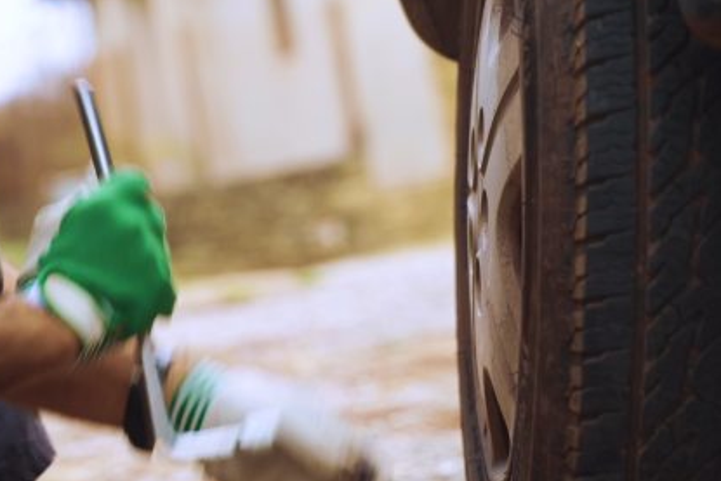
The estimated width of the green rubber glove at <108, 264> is 0.1 m.
